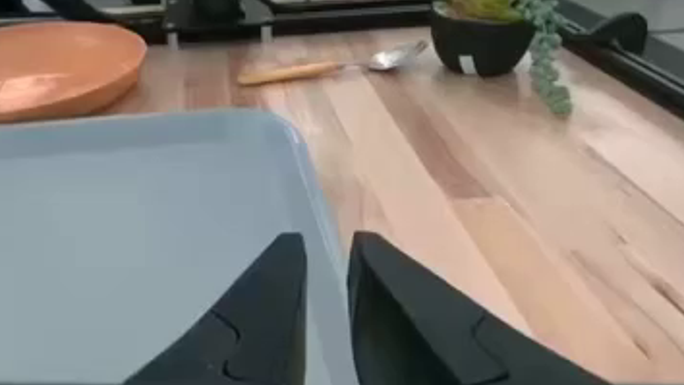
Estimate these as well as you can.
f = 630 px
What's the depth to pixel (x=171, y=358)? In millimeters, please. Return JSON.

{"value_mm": 64}

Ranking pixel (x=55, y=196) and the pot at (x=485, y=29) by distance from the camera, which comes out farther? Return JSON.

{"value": "pot at (x=485, y=29)"}

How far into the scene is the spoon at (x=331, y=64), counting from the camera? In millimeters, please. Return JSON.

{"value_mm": 629}

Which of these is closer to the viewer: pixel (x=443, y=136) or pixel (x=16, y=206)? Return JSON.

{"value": "pixel (x=16, y=206)"}

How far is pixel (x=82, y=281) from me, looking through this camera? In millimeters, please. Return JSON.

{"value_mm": 338}

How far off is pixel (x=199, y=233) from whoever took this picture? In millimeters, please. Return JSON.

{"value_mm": 381}

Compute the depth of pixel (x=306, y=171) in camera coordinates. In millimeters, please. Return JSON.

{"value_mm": 418}

